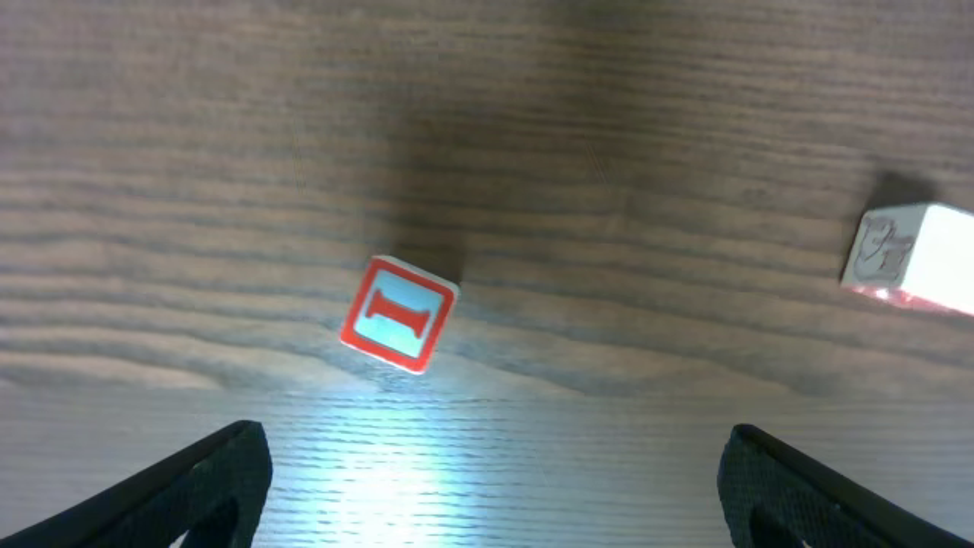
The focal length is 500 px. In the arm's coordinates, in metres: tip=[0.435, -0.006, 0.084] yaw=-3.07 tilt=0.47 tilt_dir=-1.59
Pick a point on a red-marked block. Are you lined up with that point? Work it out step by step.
Red-marked block: at (404, 302)
Going straight down, the gripper lands at: (477, 366)
Gap right in the picture ~ -0.023 m
Gap up in the picture ~ 0.026 m
Picture right, in the arm's axes = (cos(yaw), sin(yaw)) = (cos(-3.07), sin(-3.07)) = (-0.997, -0.072)
Picture up, in the arm's axes = (-sin(yaw), cos(yaw)) = (0.072, -0.997)
Move = gap right * picture right + gap up * picture up = -0.023 * (-0.997, -0.072) + 0.026 * (0.072, -0.997) = (0.025, -0.024) m
Target = tip + move = (0.435, -0.006) + (0.025, -0.024) = (0.460, -0.030) m
Length of the move = sqrt(0.025**2 + (-0.024)**2) = 0.035 m
Lined up (within 0.02 m)? 0.035 >= 0.02, so no
